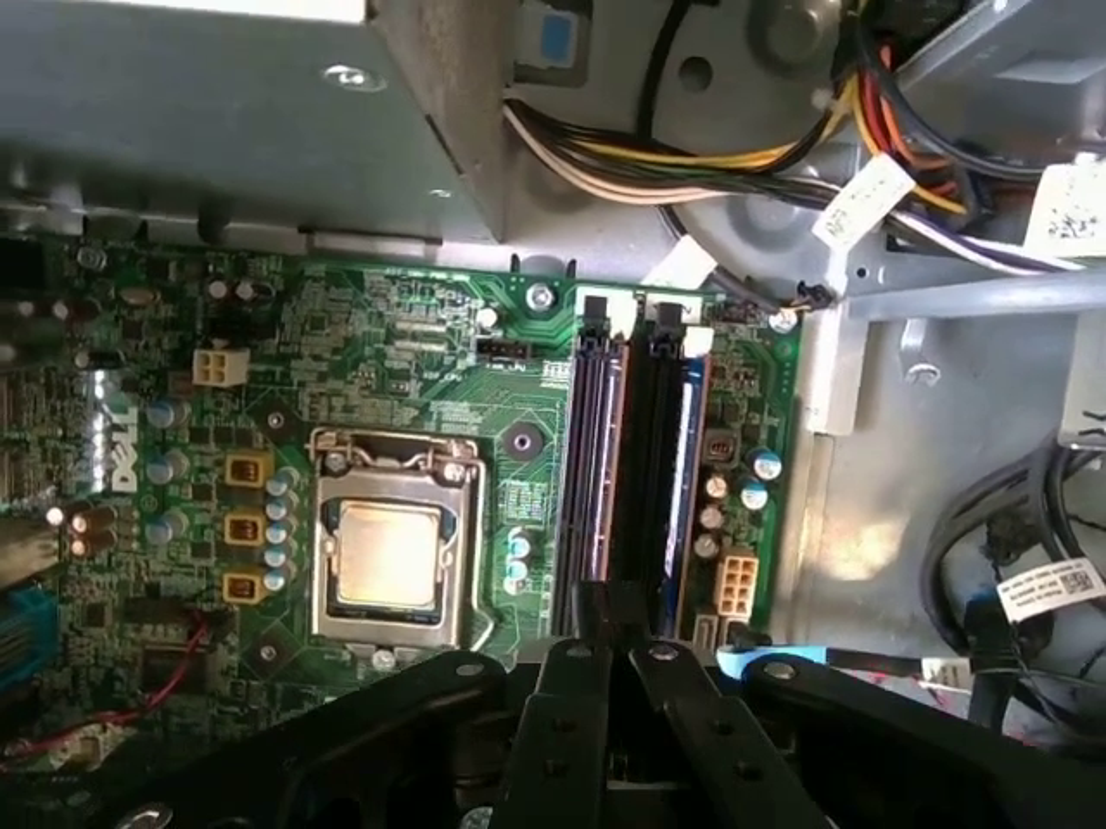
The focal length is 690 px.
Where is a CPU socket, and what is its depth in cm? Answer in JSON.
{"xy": [401, 496], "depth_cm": 20.4}
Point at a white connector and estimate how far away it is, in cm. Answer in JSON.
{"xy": [220, 370], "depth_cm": 19.6}
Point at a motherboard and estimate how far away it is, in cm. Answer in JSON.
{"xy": [294, 475], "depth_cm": 20.7}
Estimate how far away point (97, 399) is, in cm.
20.6
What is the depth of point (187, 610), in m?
0.212
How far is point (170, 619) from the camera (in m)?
0.213
